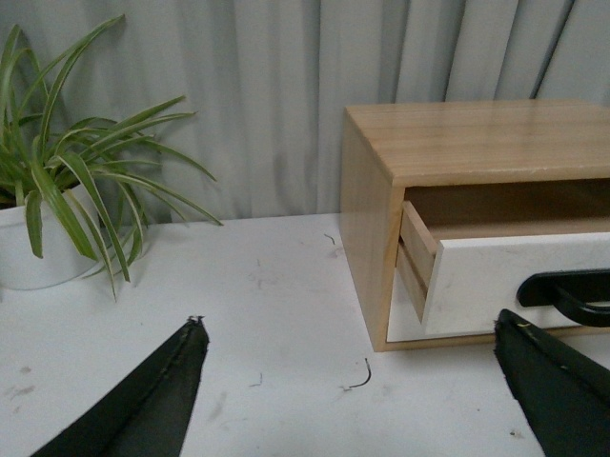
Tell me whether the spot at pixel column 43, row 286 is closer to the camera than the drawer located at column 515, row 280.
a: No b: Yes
a
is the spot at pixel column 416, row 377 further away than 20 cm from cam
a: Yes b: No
a
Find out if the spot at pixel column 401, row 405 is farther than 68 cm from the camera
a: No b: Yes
a
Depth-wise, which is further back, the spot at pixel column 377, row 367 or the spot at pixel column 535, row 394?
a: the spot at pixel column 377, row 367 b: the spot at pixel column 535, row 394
a
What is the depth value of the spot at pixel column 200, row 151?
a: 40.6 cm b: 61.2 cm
b
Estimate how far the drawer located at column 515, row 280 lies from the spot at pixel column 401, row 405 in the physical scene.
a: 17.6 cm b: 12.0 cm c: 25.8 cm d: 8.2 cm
a
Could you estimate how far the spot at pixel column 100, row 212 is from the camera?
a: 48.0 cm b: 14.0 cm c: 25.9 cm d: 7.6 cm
a
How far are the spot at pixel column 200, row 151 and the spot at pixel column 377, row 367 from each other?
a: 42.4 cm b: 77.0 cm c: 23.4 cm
a
